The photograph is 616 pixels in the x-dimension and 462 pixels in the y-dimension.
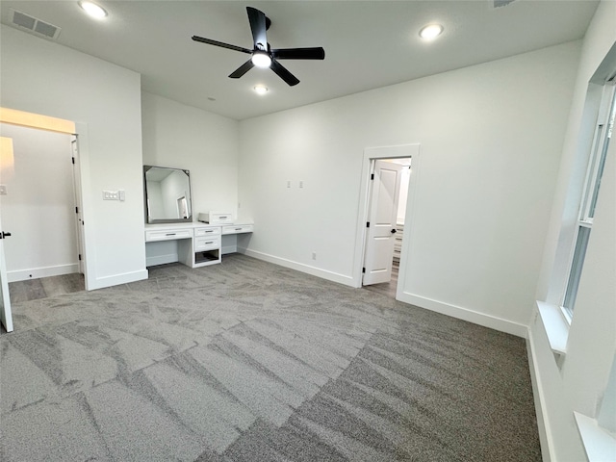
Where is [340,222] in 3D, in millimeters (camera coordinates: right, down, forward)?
(527, -134, 4086)

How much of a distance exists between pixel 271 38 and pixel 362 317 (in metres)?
3.20

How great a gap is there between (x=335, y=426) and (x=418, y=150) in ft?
10.1

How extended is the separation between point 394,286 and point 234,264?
9.81 ft

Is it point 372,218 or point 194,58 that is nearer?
point 194,58

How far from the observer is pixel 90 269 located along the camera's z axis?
3326 mm

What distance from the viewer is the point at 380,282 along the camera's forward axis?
423 cm

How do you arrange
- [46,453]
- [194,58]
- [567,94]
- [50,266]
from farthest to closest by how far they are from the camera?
1. [50,266]
2. [194,58]
3. [567,94]
4. [46,453]

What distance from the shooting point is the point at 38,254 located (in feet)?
12.0

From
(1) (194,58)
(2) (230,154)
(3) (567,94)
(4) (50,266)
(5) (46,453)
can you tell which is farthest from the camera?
(2) (230,154)

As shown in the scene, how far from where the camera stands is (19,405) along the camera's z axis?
1.57 meters

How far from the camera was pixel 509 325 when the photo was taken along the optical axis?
8.97 ft

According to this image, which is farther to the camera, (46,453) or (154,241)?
(154,241)

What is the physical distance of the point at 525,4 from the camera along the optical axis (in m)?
1.91

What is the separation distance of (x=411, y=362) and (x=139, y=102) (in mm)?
4627

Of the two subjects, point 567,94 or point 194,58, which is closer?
point 567,94

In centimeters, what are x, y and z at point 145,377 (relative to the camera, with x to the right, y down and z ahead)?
(-120, 109, 186)

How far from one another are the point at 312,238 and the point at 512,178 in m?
2.86

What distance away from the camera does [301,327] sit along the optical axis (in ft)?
8.82

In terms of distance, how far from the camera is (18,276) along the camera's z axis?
138 inches

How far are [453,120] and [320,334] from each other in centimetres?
289

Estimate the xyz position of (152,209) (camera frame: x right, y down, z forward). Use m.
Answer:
(-2.81, -0.39, 4.52)

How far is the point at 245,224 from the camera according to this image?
210 inches
